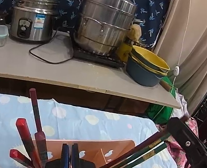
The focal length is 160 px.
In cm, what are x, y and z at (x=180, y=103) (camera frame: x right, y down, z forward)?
(56.4, 11.7, 104.4)

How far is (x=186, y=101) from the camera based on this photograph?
1.270 meters

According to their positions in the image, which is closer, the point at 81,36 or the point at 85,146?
the point at 85,146

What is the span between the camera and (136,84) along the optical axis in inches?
31.76

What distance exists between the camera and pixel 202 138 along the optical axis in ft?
3.319

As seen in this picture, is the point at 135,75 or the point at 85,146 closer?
the point at 85,146

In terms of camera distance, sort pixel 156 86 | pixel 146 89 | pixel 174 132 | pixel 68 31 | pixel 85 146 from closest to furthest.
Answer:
pixel 174 132, pixel 85 146, pixel 146 89, pixel 156 86, pixel 68 31

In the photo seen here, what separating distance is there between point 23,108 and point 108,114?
11.26 inches

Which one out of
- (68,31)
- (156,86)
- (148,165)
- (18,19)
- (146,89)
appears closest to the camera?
(148,165)

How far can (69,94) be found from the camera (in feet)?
2.293

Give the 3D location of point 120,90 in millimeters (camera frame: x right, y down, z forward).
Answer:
(75, 25, 682)

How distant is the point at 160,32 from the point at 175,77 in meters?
0.370

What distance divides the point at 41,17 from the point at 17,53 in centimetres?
22.2

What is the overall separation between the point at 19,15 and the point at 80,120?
1.933 ft

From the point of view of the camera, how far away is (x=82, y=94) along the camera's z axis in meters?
0.732

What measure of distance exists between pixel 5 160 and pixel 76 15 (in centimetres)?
97.9

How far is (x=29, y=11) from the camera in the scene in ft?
2.102

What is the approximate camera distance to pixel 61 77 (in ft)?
1.915

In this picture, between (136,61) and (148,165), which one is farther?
(136,61)

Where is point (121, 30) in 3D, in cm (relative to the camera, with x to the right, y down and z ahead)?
(9.2, -25.9, 74.0)

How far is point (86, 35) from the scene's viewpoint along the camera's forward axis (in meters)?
0.742

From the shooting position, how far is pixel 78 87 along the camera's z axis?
0.593 metres

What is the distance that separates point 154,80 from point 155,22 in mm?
498
